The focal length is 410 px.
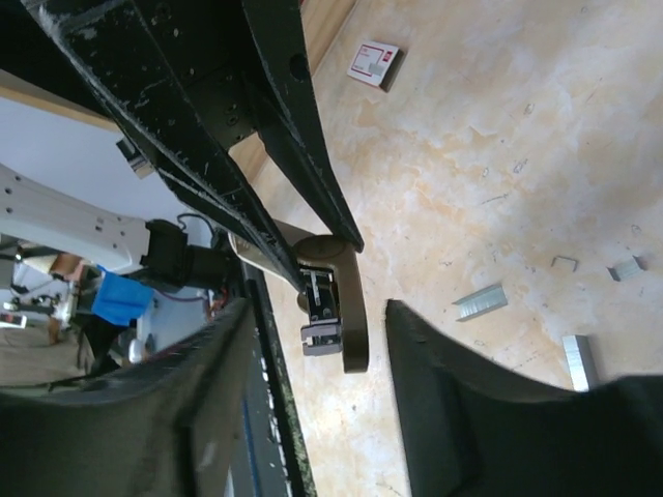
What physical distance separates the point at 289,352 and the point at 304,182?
0.311m

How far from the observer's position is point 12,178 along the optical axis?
0.392 meters

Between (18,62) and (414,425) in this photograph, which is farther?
(18,62)

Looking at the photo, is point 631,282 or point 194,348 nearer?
point 194,348

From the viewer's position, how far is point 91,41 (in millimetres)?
101

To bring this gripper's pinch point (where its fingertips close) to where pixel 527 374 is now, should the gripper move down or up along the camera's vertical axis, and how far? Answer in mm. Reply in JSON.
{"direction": "down", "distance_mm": 50}

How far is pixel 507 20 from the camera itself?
286mm

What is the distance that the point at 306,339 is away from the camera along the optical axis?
139mm

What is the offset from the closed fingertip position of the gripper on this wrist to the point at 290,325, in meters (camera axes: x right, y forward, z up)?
(-0.042, 0.307, -0.063)

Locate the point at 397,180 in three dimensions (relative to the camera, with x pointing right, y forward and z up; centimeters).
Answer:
(5.7, 35.3, 6.2)

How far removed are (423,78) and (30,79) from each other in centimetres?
36.6

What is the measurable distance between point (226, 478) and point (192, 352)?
0.147 ft

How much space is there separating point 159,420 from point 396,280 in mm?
279

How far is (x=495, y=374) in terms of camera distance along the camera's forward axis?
3.17 inches

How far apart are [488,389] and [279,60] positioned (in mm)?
117

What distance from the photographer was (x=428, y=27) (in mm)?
354

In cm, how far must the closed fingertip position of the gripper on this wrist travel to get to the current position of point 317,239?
3.4

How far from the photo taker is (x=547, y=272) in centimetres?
23.3

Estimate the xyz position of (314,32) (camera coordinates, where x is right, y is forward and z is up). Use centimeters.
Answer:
(-2.0, 46.9, 25.5)

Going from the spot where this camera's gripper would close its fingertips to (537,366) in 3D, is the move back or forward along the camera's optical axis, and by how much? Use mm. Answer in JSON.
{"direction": "forward", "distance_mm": 79}

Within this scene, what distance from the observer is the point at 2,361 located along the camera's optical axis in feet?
6.725

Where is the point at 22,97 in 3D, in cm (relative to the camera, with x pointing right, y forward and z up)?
(-37.4, 48.5, 18.6)

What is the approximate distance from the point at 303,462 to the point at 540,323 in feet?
0.904

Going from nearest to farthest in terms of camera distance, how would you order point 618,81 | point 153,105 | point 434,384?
point 434,384, point 153,105, point 618,81

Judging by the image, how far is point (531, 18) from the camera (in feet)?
0.887

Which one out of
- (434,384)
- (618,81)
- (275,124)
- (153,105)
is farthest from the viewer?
(618,81)
